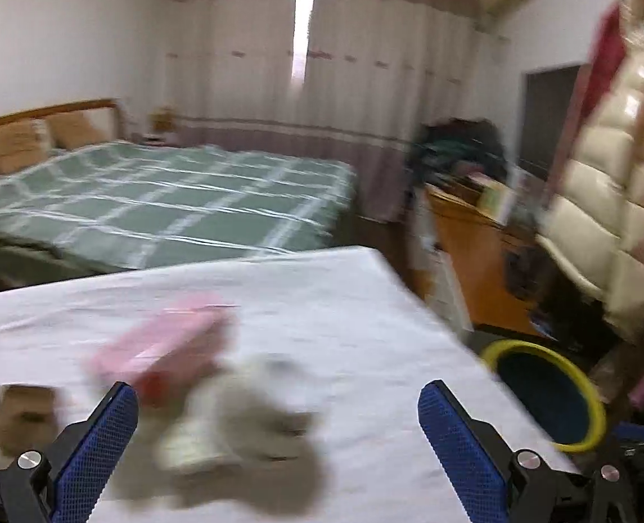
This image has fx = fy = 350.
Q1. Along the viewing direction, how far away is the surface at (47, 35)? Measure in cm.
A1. Around 154.7 centimeters

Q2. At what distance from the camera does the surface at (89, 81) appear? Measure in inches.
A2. Around 85.2 inches

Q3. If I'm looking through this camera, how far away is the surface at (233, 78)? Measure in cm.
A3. Around 293.6 centimeters

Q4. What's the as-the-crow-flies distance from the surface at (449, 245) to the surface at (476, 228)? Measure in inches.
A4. Around 15.3 inches

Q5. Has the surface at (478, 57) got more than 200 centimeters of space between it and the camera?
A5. Yes

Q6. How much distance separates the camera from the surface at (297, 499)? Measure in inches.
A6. Around 8.2 inches

